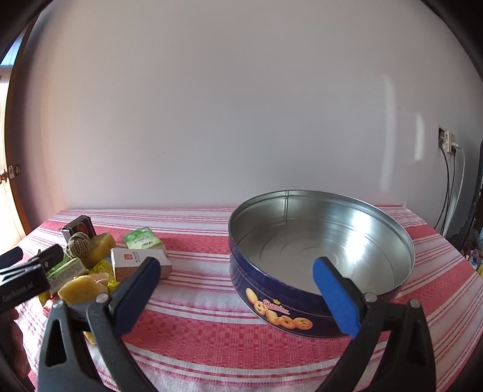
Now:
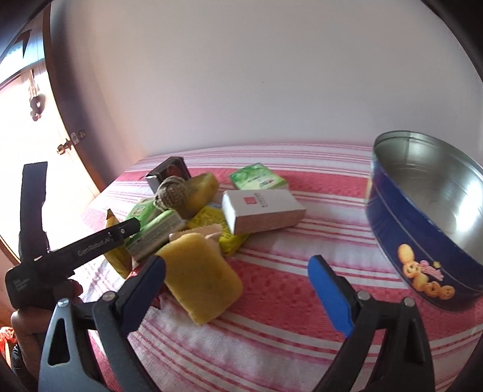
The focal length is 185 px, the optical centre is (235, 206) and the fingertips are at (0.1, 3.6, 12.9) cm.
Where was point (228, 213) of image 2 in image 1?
[113, 265]
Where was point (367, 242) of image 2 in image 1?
[226, 289]
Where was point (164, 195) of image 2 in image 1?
[72, 246]
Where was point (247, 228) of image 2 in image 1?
[125, 276]
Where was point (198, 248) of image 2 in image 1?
[88, 289]
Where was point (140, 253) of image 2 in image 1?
[54, 288]
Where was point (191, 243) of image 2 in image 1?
[83, 284]
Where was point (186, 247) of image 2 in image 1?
[79, 287]
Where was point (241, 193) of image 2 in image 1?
[123, 251]
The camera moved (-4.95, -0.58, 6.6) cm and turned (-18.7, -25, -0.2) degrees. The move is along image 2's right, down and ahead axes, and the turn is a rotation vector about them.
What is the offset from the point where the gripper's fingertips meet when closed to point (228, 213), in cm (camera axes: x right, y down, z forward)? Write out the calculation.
In image 1: (113, 265)
Lens distortion: too large to triangulate
Depth by eye ≈ 17.7 cm
Right of the camera = (x - centre x) * depth / focal length = (228 - 235) * 17.7 / 185 = -0.7 cm
Down from the camera = (y - centre y) * depth / focal length = (213 - 206) * 17.7 / 185 = 0.7 cm
Offset = (right, down, depth) - fingertips = (-0.7, 0.7, 17.7) - (0.1, 3.6, 12.9) = (-0.8, -2.9, 4.8) cm
If I closed now, would that point be between the fingertips? no
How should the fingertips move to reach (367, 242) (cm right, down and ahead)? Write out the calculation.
In image 1: (226, 289)
Lens distortion: too large to triangulate
Depth by eye ≈ 14.8 cm
Right of the camera ≈ 13.1 cm
Down from the camera ≈ 3.6 cm
Offset = (right, down, depth) - fingertips = (13.1, 3.6, 14.8) - (0.1, 3.6, 12.9) = (13.0, 0.0, 1.9) cm
If I closed now, would that point be between the fingertips? no
